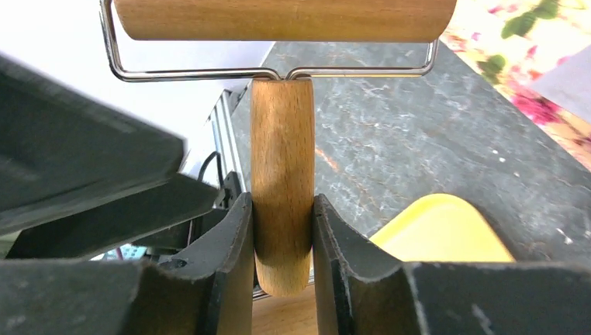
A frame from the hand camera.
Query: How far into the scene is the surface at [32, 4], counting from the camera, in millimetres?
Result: 486 millimetres
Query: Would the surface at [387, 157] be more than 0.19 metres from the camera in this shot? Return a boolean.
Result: true
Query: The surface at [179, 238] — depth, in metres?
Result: 0.412 metres
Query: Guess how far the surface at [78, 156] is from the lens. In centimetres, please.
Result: 8.9 centimetres
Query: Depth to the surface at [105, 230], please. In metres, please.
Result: 0.153 metres
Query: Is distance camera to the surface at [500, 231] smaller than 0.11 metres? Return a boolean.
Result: false
